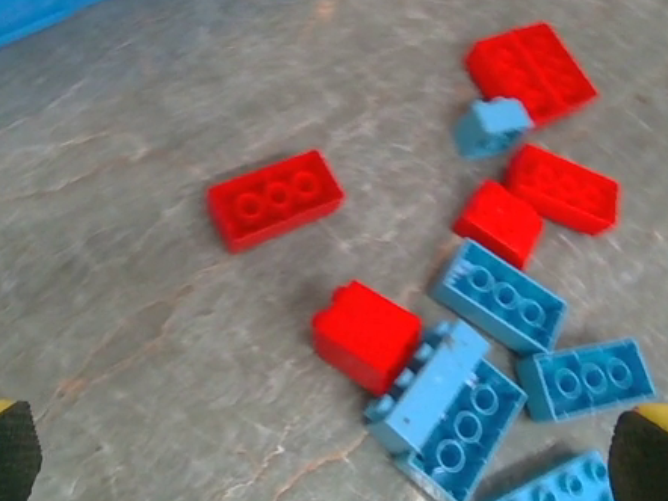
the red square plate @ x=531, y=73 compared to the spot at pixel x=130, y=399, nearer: The spot at pixel x=130, y=399
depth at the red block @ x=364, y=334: 269 millimetres
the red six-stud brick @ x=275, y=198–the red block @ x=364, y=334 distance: 85 millimetres
